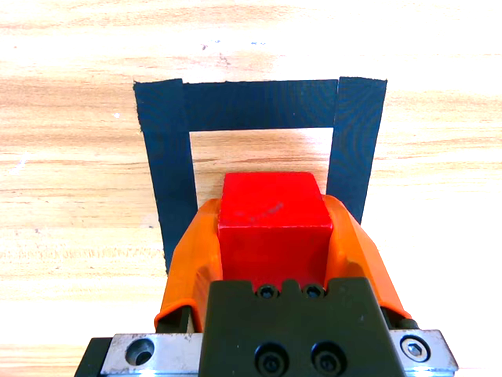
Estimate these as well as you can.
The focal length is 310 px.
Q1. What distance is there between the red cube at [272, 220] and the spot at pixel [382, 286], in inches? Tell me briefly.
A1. They're about 1.6 inches apart.

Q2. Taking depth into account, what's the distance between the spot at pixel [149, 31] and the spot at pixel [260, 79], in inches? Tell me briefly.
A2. Best guess: 1.8 inches.

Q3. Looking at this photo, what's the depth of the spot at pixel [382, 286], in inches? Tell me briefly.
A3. 3.5 inches from the camera.

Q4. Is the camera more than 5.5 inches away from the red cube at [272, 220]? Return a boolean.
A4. false

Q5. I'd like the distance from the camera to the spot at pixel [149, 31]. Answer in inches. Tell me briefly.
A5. 4.5 inches or so.

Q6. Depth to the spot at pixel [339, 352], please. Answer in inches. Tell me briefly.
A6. That's 2.5 inches.

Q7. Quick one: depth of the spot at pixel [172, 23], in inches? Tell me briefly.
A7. Estimated at 4.5 inches.

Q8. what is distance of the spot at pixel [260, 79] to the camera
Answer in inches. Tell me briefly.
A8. Estimated at 4.9 inches.

